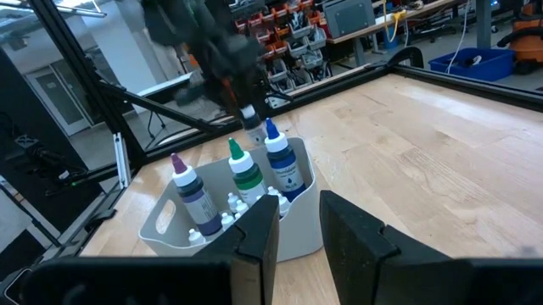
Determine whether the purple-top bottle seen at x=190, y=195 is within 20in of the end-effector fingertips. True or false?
True
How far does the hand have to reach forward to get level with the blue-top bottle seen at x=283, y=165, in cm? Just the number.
22
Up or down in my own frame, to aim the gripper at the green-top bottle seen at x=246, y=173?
down
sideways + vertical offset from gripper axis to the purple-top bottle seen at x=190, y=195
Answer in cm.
11 left and 11 down
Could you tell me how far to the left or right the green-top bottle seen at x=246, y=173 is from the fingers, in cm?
4 left
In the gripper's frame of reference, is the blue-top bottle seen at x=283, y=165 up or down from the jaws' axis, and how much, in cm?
8 down
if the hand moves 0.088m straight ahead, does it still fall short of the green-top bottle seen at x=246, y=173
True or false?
True
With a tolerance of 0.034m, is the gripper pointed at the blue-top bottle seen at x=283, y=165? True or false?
False
